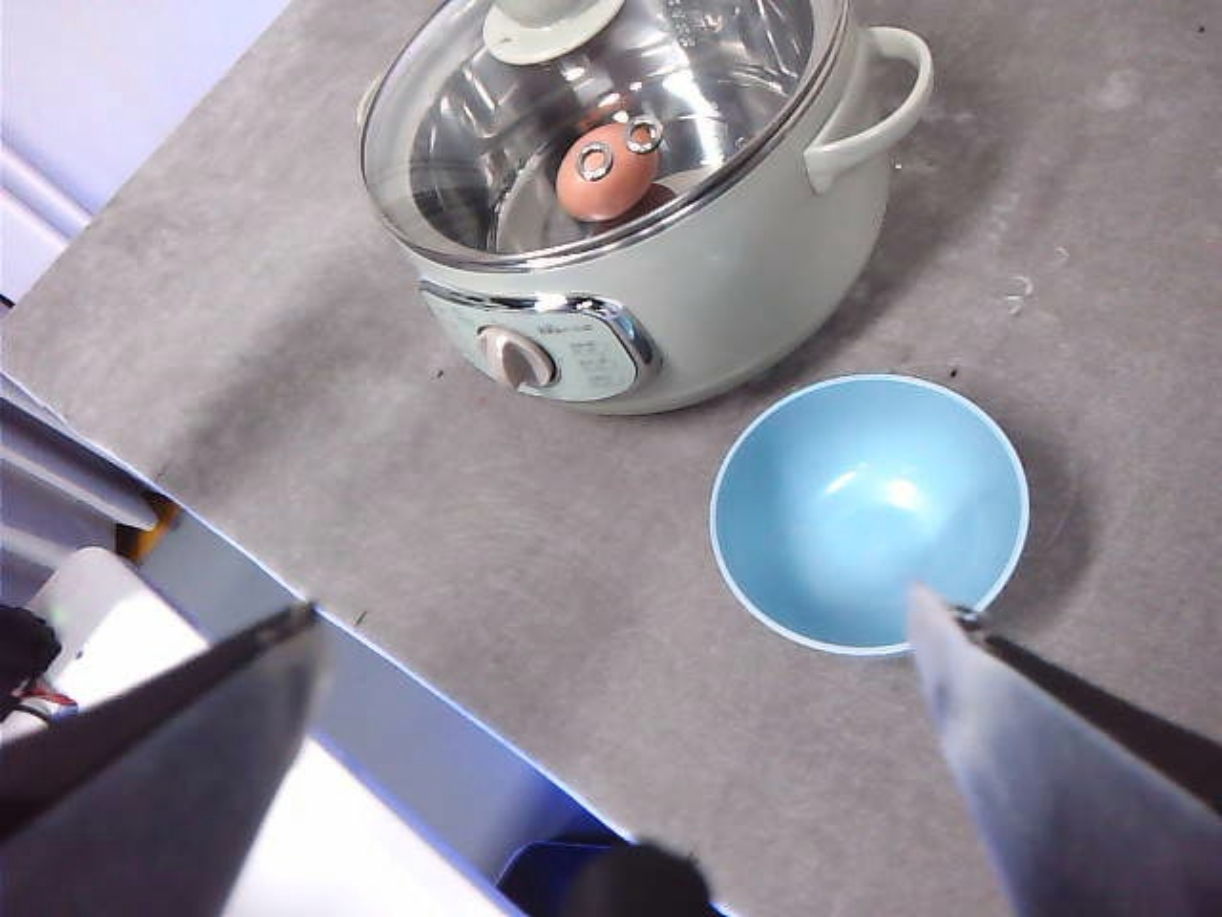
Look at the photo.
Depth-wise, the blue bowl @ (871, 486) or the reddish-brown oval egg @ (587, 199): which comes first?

blue bowl

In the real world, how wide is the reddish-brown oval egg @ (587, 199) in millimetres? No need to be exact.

43

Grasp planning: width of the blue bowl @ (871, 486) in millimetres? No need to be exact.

120

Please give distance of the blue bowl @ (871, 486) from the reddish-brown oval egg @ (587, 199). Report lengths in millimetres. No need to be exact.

206

